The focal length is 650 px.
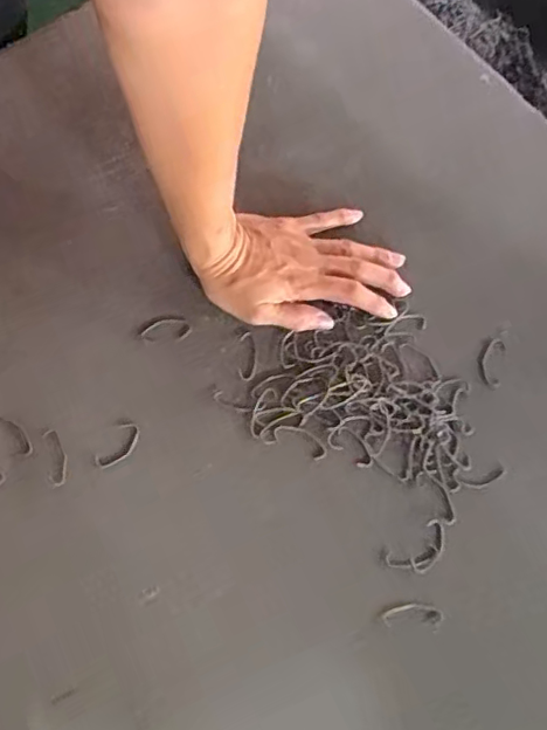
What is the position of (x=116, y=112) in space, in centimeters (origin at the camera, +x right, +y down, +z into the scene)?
(-13.7, -22.0, 53.9)

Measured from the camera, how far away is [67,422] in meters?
0.45

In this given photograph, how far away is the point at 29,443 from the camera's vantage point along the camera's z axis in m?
0.44

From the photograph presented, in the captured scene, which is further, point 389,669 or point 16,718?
point 389,669

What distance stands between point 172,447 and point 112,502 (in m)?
0.06

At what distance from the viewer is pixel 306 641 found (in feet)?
1.43

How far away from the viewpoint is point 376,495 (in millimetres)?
470

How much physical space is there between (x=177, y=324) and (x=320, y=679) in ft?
0.83

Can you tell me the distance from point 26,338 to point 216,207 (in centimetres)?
18.1

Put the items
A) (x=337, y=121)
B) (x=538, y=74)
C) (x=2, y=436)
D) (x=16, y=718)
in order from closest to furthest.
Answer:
(x=16, y=718), (x=2, y=436), (x=337, y=121), (x=538, y=74)

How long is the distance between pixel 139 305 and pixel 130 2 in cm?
25.4

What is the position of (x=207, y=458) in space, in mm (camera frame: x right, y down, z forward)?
(-48, 64, 453)

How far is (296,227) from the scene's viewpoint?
1.617ft

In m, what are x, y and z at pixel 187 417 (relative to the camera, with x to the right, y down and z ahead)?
(-0.063, 0.036, 0.460)

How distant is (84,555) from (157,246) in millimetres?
239

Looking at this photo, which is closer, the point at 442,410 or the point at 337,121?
the point at 442,410

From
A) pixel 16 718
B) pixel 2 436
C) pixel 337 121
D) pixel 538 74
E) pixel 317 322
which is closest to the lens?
pixel 16 718

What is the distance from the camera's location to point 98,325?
18.84 inches

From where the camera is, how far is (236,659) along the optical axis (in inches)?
16.61

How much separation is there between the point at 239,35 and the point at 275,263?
182mm

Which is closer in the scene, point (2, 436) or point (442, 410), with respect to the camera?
point (2, 436)

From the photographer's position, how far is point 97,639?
0.41m

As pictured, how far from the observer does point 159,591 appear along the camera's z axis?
0.42m
